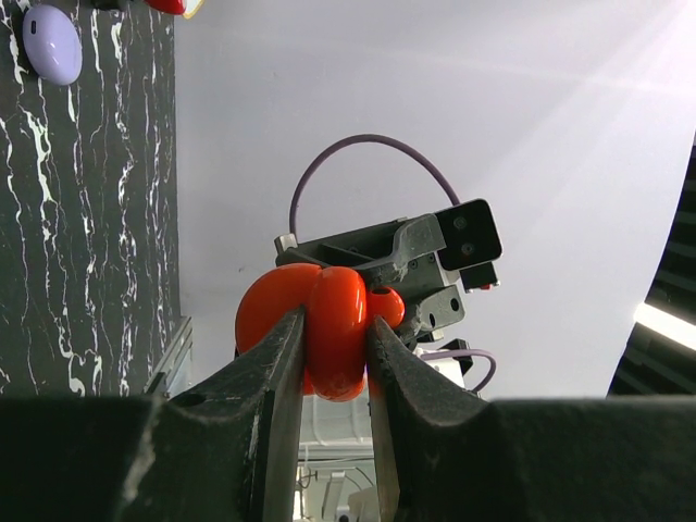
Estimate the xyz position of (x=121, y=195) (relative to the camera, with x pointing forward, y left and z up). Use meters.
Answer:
(0.458, 0.237, 0.074)

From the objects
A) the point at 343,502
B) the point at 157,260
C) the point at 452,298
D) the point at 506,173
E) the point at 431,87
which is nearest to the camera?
the point at 452,298

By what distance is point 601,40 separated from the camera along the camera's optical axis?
73.5 cm

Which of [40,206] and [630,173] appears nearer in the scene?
[40,206]

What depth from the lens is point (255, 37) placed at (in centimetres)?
68.9

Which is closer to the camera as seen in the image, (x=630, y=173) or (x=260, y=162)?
(x=260, y=162)

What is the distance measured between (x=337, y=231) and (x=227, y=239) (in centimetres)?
20.1

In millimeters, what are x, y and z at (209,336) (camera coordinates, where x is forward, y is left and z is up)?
(831, 255, -142)

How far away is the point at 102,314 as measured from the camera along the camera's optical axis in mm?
420

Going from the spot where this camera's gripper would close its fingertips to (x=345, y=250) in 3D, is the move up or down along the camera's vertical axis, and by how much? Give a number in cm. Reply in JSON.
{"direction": "up", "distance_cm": 2.6}

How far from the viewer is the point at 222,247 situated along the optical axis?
0.78 meters

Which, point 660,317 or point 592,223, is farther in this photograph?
point 660,317

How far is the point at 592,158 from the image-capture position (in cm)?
79.4

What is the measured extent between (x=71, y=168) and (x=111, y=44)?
6.03 inches

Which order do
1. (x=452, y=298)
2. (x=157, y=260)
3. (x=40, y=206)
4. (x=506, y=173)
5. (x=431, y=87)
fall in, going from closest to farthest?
(x=452, y=298) < (x=40, y=206) < (x=157, y=260) < (x=431, y=87) < (x=506, y=173)

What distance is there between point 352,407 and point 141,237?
338 mm

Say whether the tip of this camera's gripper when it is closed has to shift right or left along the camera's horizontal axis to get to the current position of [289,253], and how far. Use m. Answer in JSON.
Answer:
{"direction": "left", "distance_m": 0.023}

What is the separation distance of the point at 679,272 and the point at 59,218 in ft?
7.88

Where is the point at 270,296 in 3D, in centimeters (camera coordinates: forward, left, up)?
(15.1, 2.5, -1.1)

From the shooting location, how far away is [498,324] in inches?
34.78

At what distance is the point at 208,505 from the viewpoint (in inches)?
2.06

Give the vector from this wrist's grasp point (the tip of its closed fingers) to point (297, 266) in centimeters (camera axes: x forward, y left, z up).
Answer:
(0.9, 1.4, 1.8)

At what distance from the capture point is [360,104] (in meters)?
0.73

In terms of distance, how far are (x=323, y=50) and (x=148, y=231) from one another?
1.352ft

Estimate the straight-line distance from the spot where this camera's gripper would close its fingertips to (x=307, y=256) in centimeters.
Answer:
7.4

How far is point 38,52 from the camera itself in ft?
0.91

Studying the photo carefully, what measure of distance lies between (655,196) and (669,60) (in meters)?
0.25
